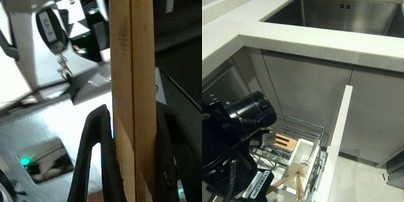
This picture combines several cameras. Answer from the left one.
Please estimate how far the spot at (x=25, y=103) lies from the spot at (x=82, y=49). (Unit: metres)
0.434 metres.
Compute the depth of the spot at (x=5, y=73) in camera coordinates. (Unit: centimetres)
108.2 centimetres.
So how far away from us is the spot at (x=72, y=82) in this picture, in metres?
0.382 metres.
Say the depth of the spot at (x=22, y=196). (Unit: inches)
16.2 inches.
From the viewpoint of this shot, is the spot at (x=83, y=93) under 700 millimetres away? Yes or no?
Yes.
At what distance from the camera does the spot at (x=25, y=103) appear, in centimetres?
37.3 centimetres.
